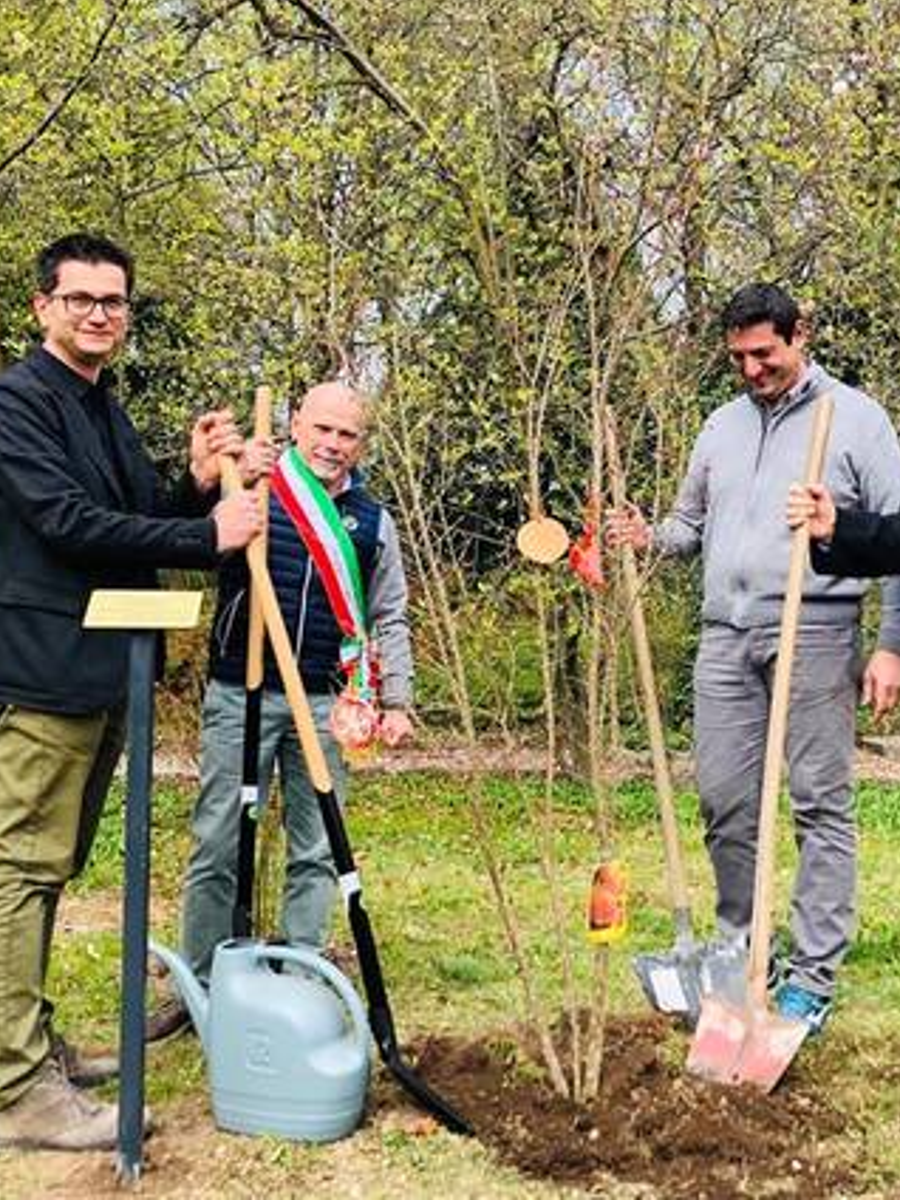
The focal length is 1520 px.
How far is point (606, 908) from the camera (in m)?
3.354
